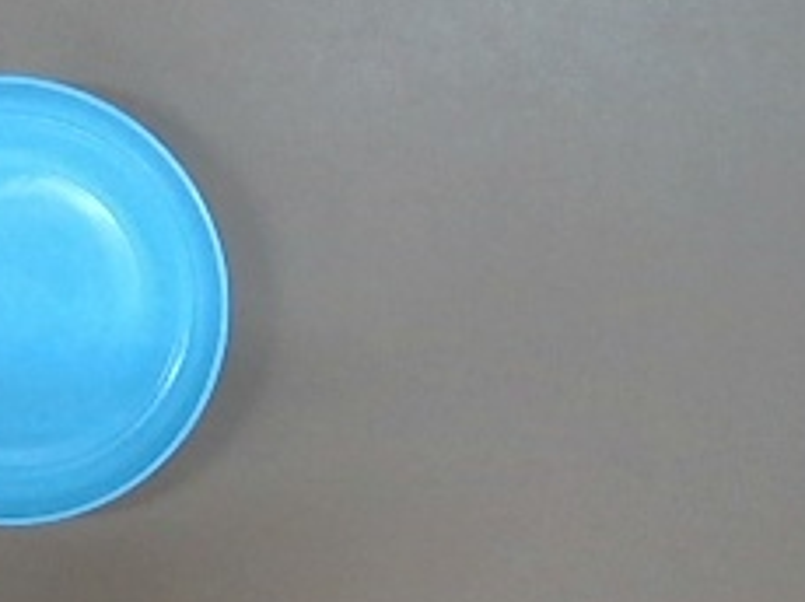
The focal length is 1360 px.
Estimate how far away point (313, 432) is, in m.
0.623
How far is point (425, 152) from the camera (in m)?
0.601
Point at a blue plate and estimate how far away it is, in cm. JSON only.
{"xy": [1, 302], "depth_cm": 61.4}
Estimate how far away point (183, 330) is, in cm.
60.8
